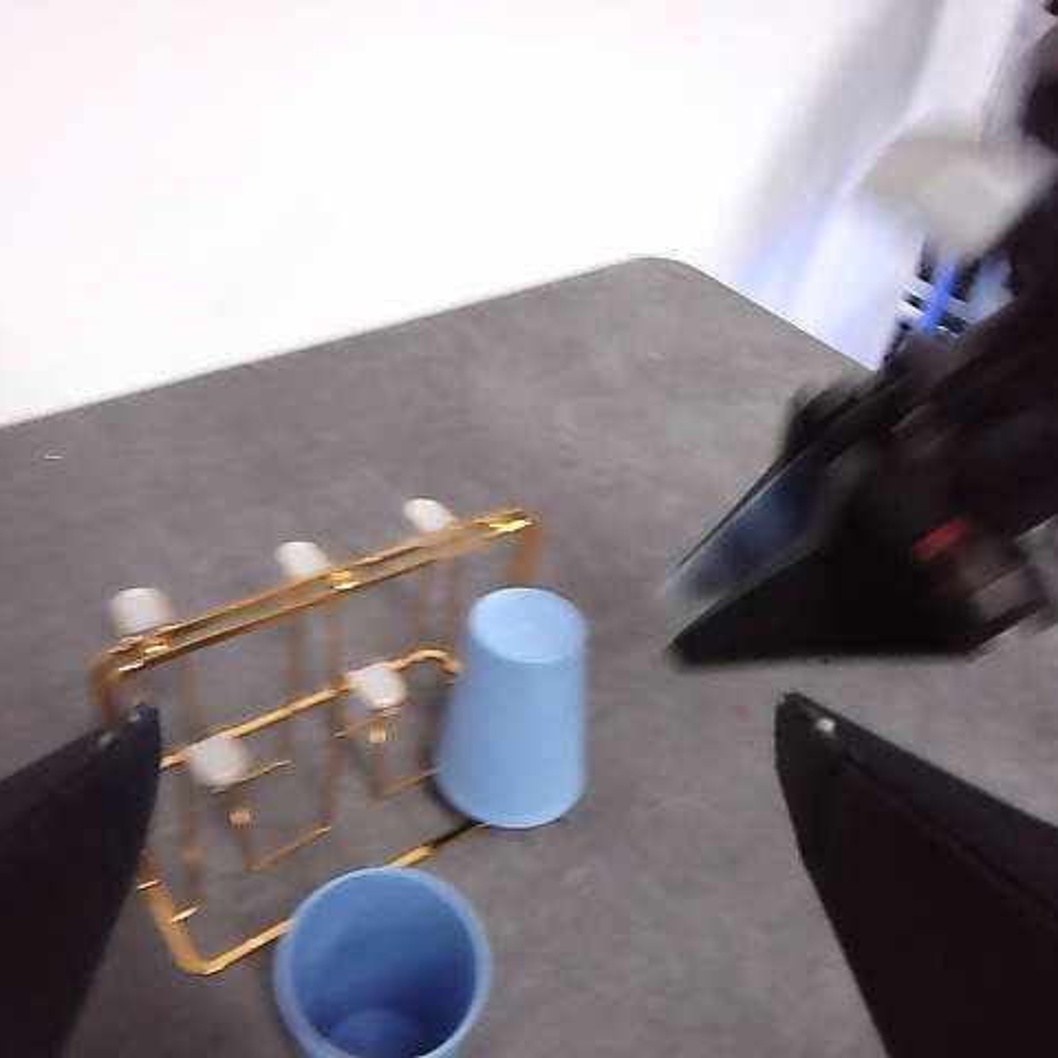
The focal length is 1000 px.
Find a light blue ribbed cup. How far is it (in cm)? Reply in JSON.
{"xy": [510, 754], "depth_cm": 50.7}
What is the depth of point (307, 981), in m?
0.427
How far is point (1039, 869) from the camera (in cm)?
8.6
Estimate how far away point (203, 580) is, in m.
0.700
